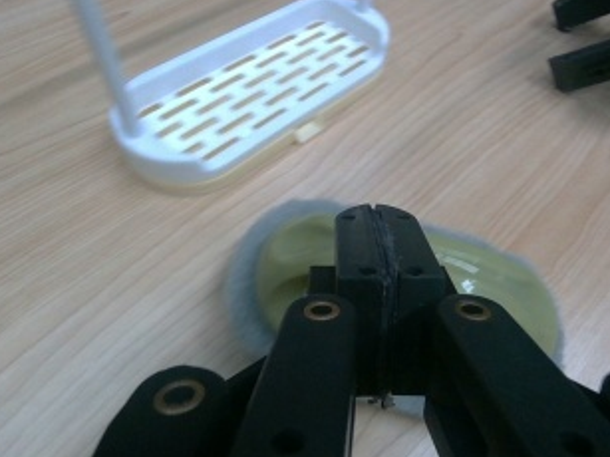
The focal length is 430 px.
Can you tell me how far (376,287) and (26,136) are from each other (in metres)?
0.227

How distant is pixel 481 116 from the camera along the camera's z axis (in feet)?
0.837

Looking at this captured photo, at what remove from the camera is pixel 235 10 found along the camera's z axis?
11.53 inches

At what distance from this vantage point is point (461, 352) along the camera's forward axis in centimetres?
6.3

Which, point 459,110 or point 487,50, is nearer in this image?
point 459,110

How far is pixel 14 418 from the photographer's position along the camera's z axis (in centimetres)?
16.7

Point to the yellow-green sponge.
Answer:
[495,279]

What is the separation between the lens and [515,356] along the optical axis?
6.1 cm

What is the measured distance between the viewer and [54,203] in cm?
21.4

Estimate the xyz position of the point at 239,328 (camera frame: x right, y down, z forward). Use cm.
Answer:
(-2.5, 3.9, 17.0)

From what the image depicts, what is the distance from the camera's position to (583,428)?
4.8cm

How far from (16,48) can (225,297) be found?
20.6 cm

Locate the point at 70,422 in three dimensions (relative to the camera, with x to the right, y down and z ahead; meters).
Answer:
(-0.088, 0.073, 0.167)

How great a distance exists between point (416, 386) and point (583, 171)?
215 millimetres

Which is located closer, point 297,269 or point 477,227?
point 297,269

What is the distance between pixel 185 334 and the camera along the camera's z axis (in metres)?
0.185

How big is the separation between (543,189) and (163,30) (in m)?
0.249

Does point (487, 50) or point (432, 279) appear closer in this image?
point (432, 279)
